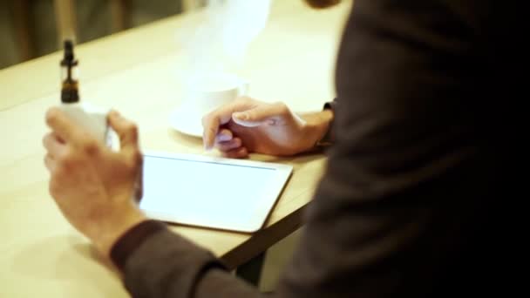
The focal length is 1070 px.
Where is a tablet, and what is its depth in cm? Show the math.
Pixel: (211, 190)
Edge pixels: (143, 186), (279, 193)
Size in the image = sqrt((279 - 143)^2 + (193 - 186)^2) = 136 px
Physical size ≈ 18.0 cm
Distance = focal length * physical size / size in the image = 1070 * 18.0 / 136 = 141.6 cm
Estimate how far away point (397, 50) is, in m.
1.013
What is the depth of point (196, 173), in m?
1.459
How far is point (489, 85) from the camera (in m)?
1.017
